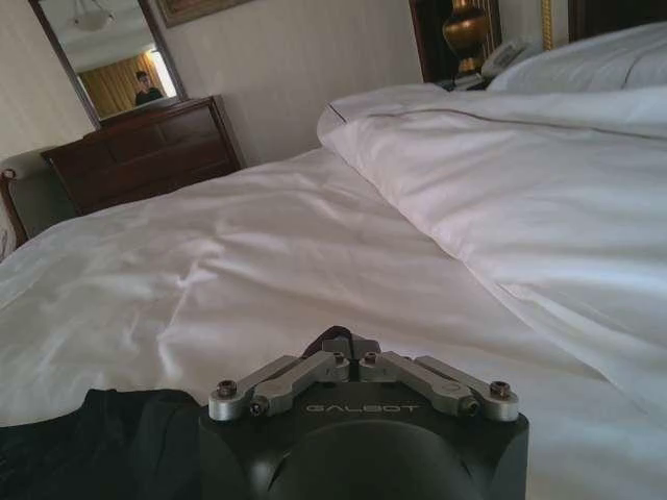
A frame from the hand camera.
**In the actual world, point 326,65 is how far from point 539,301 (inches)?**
Estimated: 124 in.

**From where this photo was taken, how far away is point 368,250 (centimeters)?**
That's 54 cm.

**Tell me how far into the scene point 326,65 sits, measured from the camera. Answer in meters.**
Estimated at 3.09 m.

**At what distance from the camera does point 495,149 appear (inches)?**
About 17 in from the camera.

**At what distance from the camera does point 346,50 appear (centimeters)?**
The depth is 307 cm.

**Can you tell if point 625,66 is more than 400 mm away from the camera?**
yes

